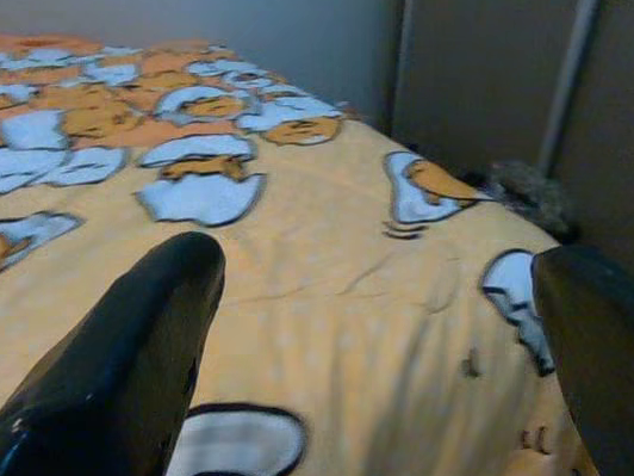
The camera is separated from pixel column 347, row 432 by 32.0 centimeters.
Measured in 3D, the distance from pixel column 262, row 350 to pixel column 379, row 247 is 15.1 centimeters.
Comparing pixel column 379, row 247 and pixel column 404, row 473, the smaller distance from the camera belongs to pixel column 404, row 473.
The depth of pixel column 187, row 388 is 8.6 centimeters.
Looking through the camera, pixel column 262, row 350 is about 33.5 centimeters away.
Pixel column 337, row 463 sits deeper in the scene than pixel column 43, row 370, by 24.9 centimeters.
